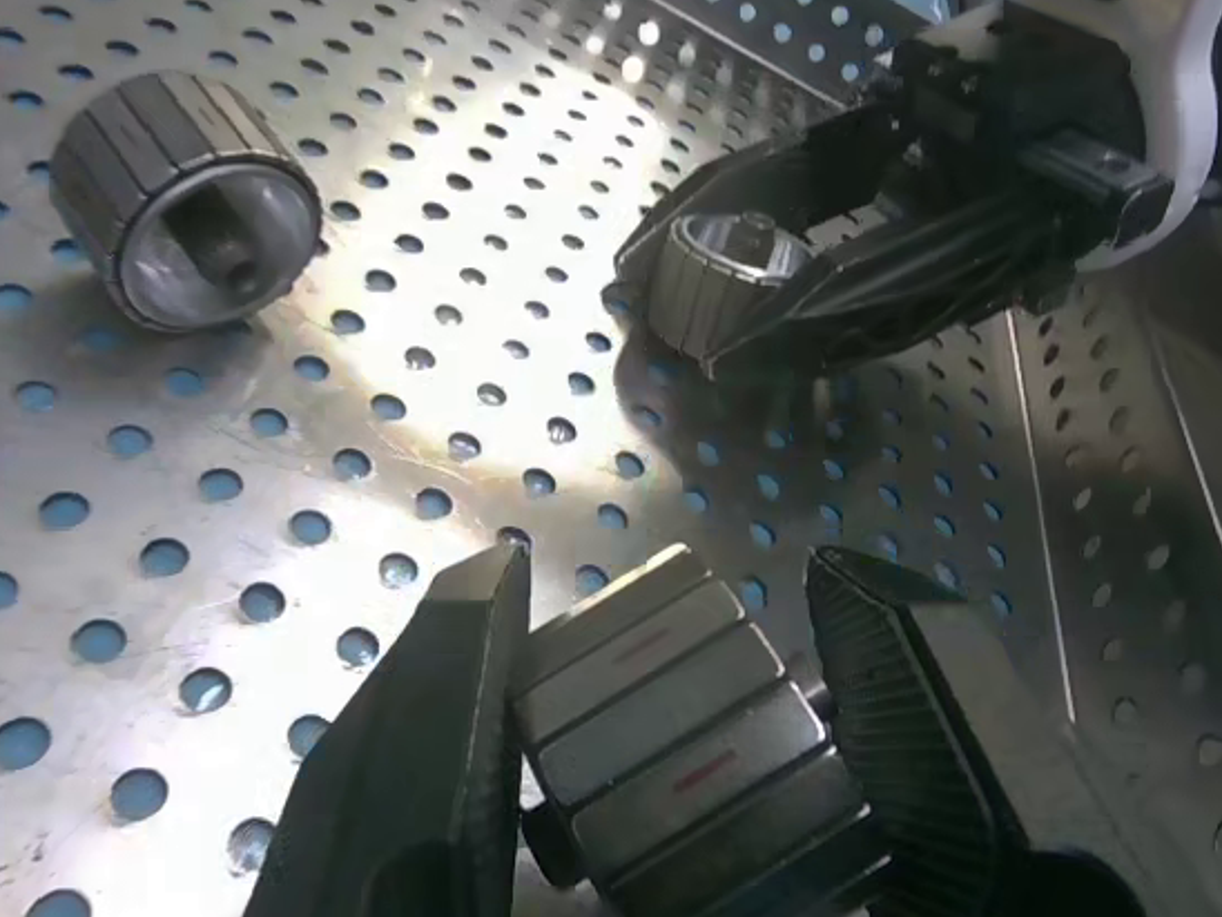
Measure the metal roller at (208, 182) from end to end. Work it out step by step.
True size: about 3.4 cm
Edge pixels: (92, 260), (278, 137)
Apparent size = sqrt((278 - 92)^2 + (260 - 137)^2) = 223 px
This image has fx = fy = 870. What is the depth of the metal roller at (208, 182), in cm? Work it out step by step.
Depth = focal length * true size / apparent size = 870 * 3.4 / 223 = 13.3 cm
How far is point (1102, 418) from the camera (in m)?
0.221
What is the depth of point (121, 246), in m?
0.125
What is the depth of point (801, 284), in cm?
17.0
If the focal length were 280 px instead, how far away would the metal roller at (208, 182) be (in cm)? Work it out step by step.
Depth = focal length * true size / apparent size = 280 * 3.4 / 223 = 4.3 cm
